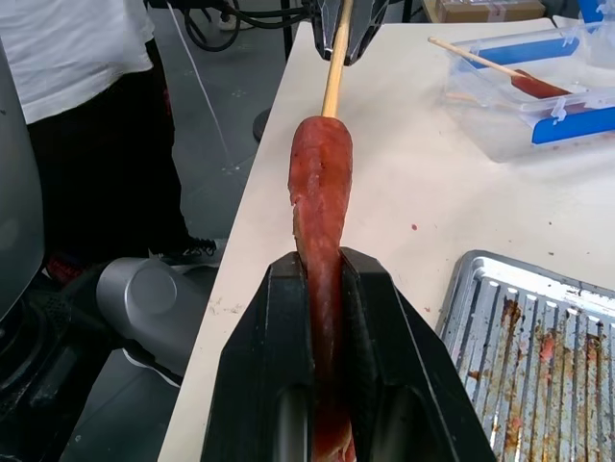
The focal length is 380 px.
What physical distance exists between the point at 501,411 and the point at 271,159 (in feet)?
0.904

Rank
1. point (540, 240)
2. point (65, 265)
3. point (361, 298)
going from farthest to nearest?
point (65, 265) > point (540, 240) > point (361, 298)

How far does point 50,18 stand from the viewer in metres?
0.475

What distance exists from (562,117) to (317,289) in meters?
0.331

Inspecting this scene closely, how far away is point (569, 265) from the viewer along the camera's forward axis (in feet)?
0.907

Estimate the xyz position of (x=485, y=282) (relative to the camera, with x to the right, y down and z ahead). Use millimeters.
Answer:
(128, 36, 262)

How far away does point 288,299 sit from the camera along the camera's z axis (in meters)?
0.070

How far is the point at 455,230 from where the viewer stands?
30.3 centimetres

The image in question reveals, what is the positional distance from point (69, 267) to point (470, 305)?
0.691 meters

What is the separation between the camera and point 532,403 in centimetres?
21.2

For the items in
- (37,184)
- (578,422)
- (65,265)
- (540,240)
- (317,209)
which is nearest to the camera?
(317,209)

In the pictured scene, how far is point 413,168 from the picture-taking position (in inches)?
13.97

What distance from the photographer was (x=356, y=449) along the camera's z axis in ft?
0.220

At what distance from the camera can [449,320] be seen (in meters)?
0.241

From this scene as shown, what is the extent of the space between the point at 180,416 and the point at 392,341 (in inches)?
7.69

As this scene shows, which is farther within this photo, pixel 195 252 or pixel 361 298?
pixel 195 252

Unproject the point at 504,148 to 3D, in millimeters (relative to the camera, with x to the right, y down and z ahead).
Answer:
(196, -79, 364)

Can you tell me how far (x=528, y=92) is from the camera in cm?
36.3

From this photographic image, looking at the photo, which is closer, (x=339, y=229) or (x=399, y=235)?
(x=339, y=229)

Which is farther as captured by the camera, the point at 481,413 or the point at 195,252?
the point at 195,252

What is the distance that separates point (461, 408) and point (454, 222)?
273 millimetres

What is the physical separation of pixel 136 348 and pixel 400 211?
0.321 metres

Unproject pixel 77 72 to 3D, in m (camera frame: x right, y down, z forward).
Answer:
(-0.313, -0.220, 0.524)
